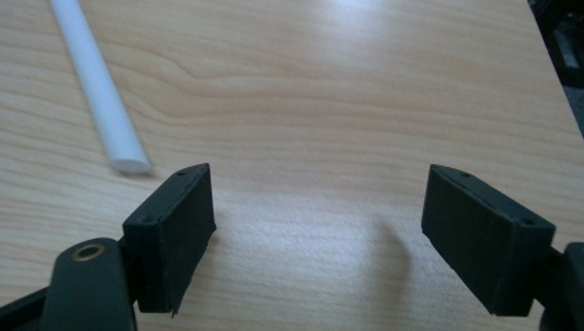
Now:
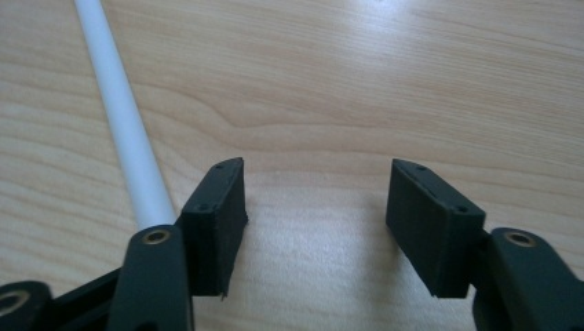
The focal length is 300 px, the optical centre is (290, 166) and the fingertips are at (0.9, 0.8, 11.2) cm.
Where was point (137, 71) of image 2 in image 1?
[102, 31]
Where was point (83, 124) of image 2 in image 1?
[50, 76]
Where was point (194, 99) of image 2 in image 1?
[158, 56]
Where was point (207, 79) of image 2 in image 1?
[170, 39]
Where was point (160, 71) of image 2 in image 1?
[125, 31]
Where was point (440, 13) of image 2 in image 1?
out of view
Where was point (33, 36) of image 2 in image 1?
out of view
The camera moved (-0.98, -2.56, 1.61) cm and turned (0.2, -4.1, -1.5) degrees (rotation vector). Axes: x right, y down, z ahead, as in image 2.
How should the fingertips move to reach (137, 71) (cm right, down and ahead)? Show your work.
Match in image 1: (102, 31)
Lens distortion: small
Without the rotation = (102, 31) rotated by (-0.2, 4.1, 1.5) degrees = (134, 33)
Parallax in y = 33 − 71 = -38 px
Pixels from centre = 33 − 166 = -133 px
Depth = (focal length × move down − pixels from centre × move ahead) / parallax = (300 × (-2.56) − (-133) × 1.61) / (-38) = (-768 − (-214.13)) / (-38) = -553.87 / (-38) = 14.6 cm
Right of the camera = (x − centre x) × depth / focal length = (137 − 290) × 14.6 / 300 = -7.4 cm
Down from the camera = (y − centre y) × depth / focal length = (71 − 166) × 14.6 / 300 = -4.6 cm
From the fingertips = (right, down, depth) − fingertips = (-7.4, -4.6, 14.6) − (0.9, 0.8, 11.2) = (-8.3, -5.4, 3.4) cm
Between the fingers? no
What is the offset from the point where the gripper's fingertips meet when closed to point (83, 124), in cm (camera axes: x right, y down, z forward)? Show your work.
Match in image 1: (50, 76)
Lens distortion: small
Without the rotation = (50, 76) rotated by (-0.2, 4.1, 1.5) degrees = (86, 76)
Parallax in y = 76 − 124 = -48 px
Pixels from centre = 76 − 166 = -90 px
Depth = (focal length × move down − pixels from centre × move ahead) / parallax = (300 × (-2.56) − (-90) × 1.61) / (-48) = (-768 − (-144.9)) / (-48) = -623.1 / (-48) = 13.0 cm
Right of the camera = (x − centre x) × depth / focal length = (83 − 290) × 13.0 / 300 = -9.0 cm
Down from the camera = (y − centre y) × depth / focal length = (124 − 166) × 13.0 / 300 = -1.8 cm
From the fingertips = (right, down, depth) − fingertips = (-9.0, -1.8, 13.0) − (0.9, 0.8, 11.2) = (-9.9, -2.6, 1.8) cm
Between the fingers? no
